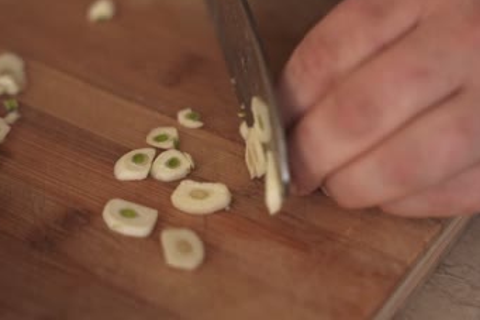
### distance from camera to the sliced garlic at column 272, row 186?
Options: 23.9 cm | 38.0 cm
38.0 cm

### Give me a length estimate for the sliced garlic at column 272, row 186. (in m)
0.017 m

